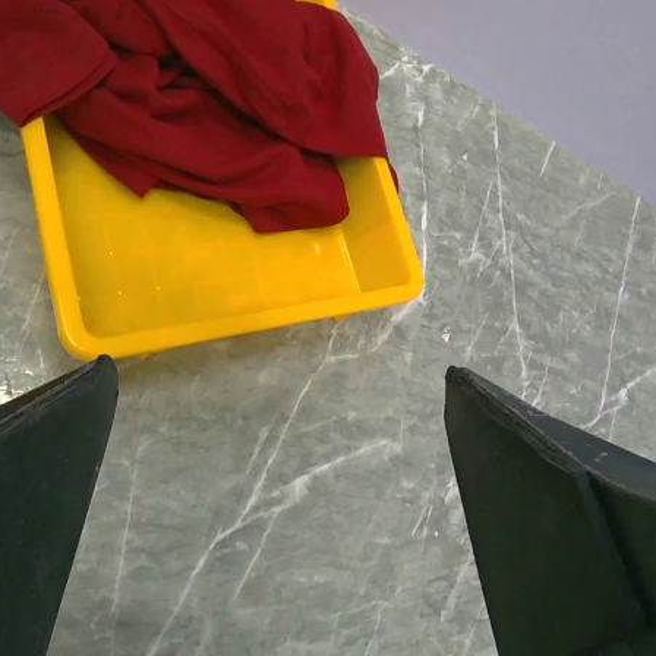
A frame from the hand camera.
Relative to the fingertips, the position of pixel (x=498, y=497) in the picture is lower.
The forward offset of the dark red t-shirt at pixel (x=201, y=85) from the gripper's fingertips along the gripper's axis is 29.2 centimeters.
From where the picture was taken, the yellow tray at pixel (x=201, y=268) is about 40.3 centimeters away.
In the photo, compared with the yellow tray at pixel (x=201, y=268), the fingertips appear lower.
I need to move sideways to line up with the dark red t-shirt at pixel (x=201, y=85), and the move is 6.8 centimeters left.
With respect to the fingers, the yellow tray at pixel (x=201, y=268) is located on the left.
